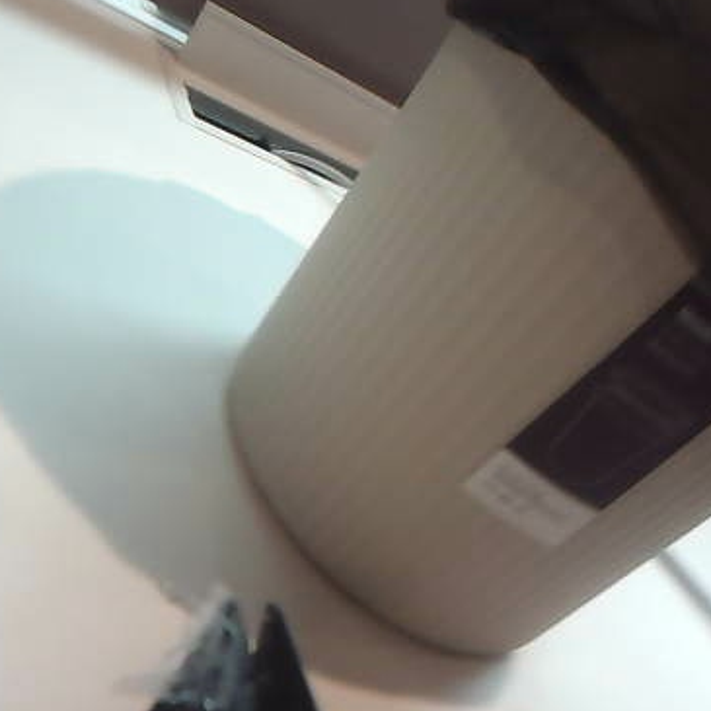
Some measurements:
**The can located at (472, 396) within 10 in of the fingers' ends? Yes or no?**
Yes.

